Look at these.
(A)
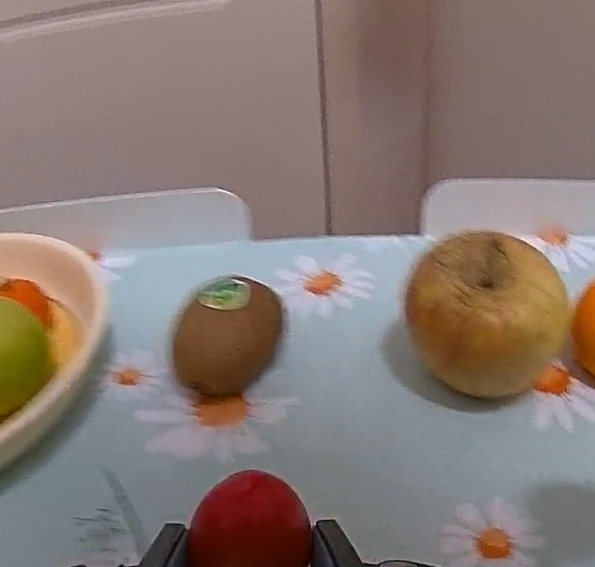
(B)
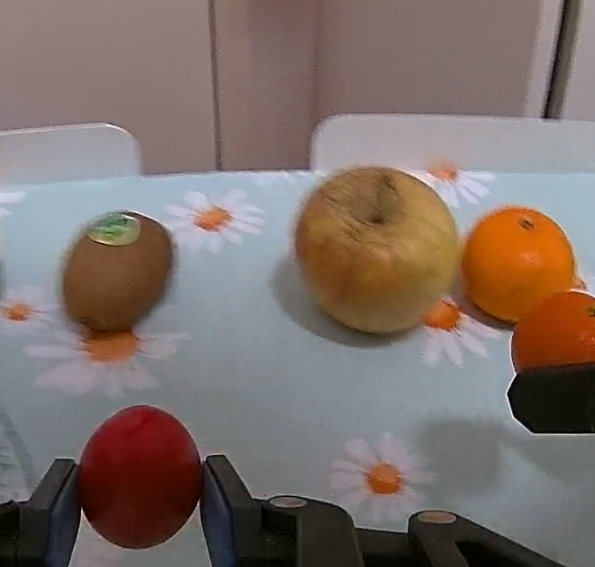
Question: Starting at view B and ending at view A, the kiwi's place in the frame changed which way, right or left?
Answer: right

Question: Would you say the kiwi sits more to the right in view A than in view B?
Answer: yes

